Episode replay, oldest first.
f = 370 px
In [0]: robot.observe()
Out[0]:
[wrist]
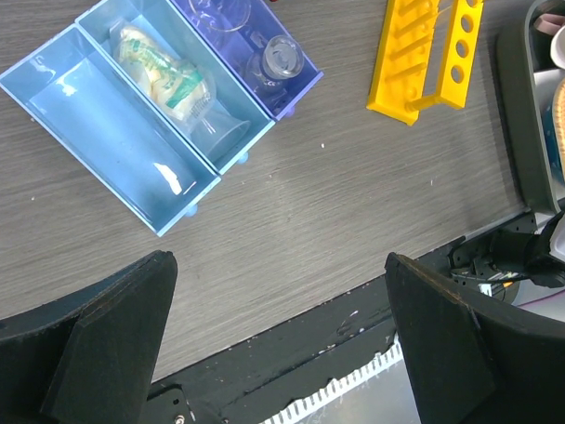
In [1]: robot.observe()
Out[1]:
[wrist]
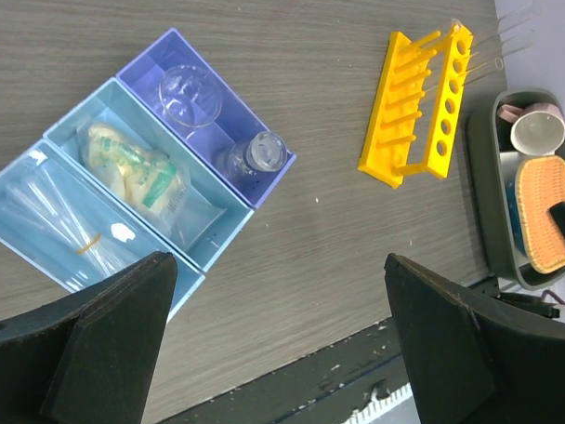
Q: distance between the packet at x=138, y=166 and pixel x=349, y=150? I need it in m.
0.289m
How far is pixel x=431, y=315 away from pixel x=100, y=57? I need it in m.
0.389m
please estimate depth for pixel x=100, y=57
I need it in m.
0.362m
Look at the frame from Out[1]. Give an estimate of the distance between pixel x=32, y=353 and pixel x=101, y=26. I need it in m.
0.390m
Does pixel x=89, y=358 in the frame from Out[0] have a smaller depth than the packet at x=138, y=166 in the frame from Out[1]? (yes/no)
Yes
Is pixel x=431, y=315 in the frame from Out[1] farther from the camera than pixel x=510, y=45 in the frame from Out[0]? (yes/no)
No
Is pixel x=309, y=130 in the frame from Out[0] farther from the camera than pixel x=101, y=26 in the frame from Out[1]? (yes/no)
Yes
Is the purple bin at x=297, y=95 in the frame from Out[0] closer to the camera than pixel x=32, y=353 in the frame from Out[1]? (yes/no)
No
